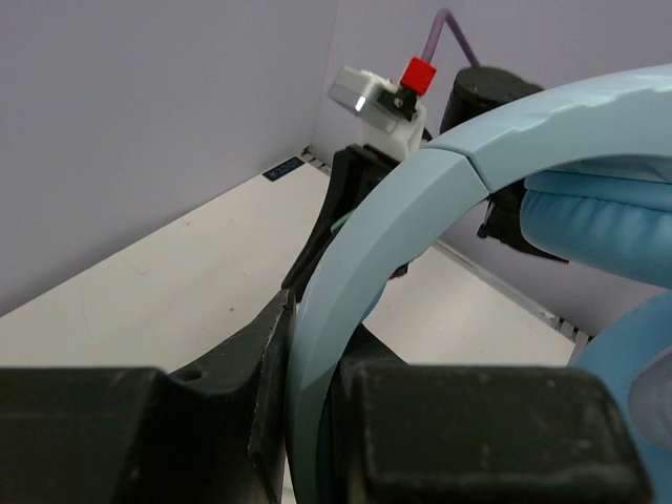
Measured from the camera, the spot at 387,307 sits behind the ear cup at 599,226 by 62.8 centimeters.
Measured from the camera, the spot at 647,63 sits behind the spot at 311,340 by 46.4 centimeters.
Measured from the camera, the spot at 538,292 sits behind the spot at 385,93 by 57.2 centimeters.
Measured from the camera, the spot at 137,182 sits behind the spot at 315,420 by 56.7 centimeters.
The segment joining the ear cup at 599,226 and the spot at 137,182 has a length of 68.1 centimeters.
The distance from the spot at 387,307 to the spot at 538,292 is 34.7 centimeters.
